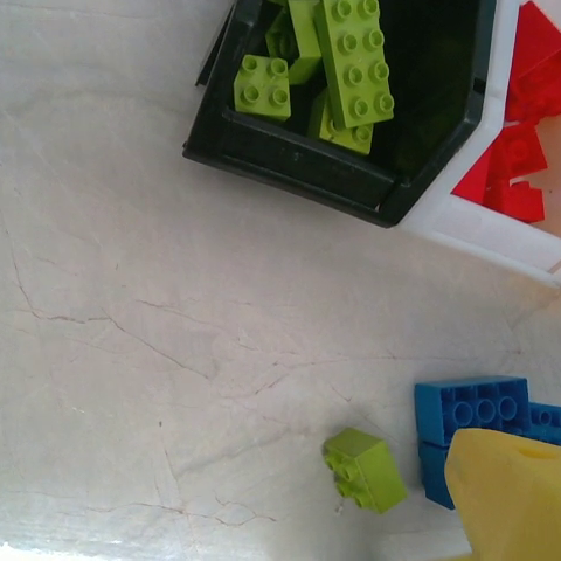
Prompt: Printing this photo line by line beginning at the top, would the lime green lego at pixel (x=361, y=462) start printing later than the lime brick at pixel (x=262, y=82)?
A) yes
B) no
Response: A

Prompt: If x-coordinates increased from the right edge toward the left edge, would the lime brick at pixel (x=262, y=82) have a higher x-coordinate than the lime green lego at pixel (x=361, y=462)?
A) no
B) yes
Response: B

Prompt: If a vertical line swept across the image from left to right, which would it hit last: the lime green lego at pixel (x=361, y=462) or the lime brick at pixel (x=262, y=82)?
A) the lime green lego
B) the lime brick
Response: A

